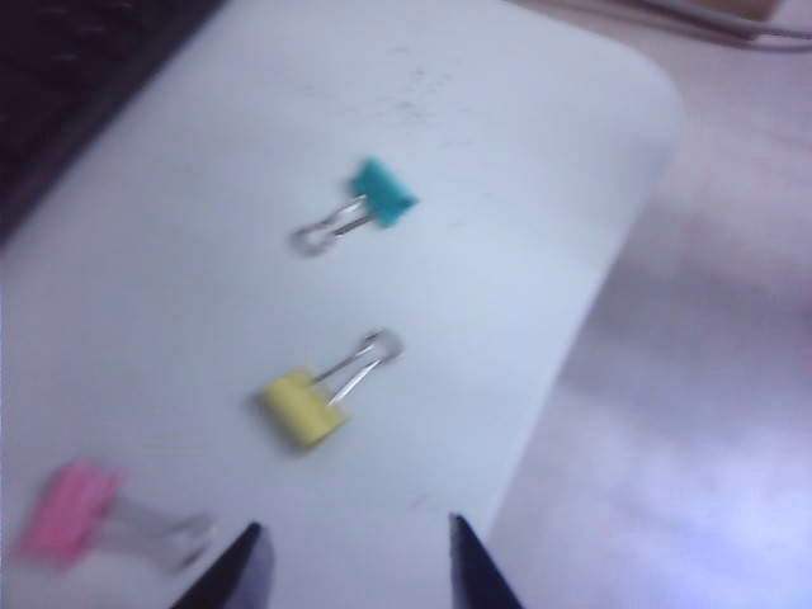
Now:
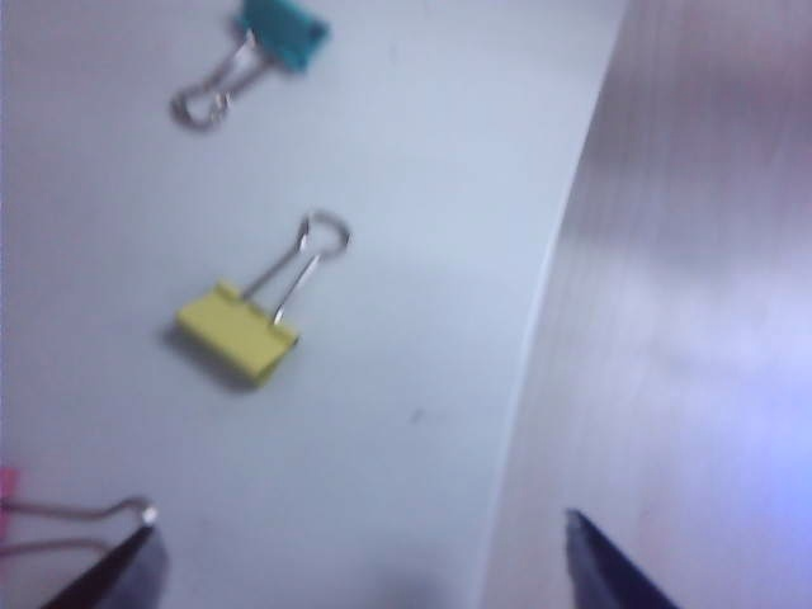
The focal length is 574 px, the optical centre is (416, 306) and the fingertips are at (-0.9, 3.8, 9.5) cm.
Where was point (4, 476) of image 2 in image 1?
[110, 480]
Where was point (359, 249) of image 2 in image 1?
[406, 362]
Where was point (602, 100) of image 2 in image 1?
[606, 284]
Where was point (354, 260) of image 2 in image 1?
[401, 370]
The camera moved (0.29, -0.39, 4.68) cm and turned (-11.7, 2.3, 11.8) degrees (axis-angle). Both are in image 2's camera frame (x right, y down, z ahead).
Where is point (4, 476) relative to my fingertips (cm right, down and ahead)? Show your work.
Same point in image 1: (110, 480)
Lens distortion: small
Without the rotation = (110, 480) rotated by (11.7, -2.3, -11.8) degrees = (126, 419)
Disparity in x = 126 - 4 = 122 px
Pixels from centre = 126 - 416 = -290 px
Depth = (focal length * move right - pixels from centre * move ahead) / disparity = (574 * 0.29 - (-290) * 4.68) / 122 = (166.46 - (-1357.2)) / 122 = 1523.66 / 122 = 12.5 cm
Right of the camera = (x - centre x) * depth / focal length = (4 - 416) * 12.5 / 574 = -9.0 cm
Down from the camera = (y - centre y) * depth / focal length = (476 - 306) * 12.5 / 574 = 3.7 cm
Offset = (right, down, depth) - fingertips = (-9.0, 3.7, 12.5) - (-0.9, 3.8, 9.5) = (-8.1, -0.1, 3.0) cm
Between the fingers? no
